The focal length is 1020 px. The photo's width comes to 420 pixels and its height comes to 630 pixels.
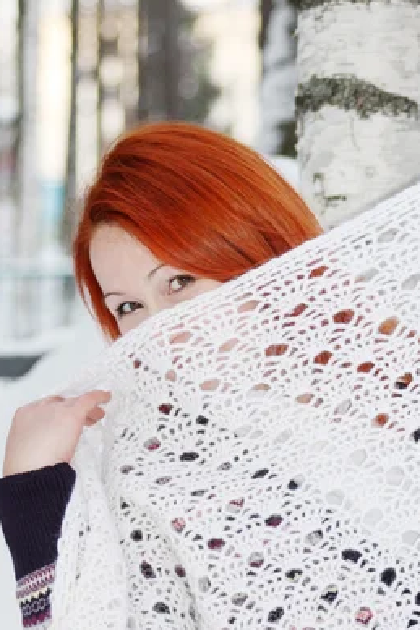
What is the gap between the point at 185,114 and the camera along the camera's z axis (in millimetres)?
17450

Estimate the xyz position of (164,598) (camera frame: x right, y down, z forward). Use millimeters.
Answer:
(-56, 349, 1256)

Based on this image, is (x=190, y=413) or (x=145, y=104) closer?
(x=190, y=413)

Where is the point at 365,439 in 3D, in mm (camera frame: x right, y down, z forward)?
(195, 156, 1275)

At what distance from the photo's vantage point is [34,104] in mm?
11590

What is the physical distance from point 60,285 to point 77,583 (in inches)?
442

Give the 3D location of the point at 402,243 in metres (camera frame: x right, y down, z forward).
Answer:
(0.25, -0.09, 1.32)

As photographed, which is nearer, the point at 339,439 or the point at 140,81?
the point at 339,439

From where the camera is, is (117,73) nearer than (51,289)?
No

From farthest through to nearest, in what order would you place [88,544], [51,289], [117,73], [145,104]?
1. [117,73]
2. [145,104]
3. [51,289]
4. [88,544]

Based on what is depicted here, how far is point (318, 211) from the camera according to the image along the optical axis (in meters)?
2.22

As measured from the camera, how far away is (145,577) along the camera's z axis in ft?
4.16

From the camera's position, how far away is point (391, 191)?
2.17m

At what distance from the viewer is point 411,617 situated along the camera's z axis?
1.25 m

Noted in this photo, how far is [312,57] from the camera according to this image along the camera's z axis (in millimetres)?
2169

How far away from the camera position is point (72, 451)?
133 cm

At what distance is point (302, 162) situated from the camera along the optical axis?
7.43ft

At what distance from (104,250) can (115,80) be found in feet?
56.4

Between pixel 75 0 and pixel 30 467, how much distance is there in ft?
46.6

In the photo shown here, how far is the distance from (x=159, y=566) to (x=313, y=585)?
0.19 meters

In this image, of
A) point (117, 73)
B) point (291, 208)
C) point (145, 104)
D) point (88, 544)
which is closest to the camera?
point (88, 544)

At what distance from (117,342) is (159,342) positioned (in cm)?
7

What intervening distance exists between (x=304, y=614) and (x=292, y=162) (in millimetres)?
2933
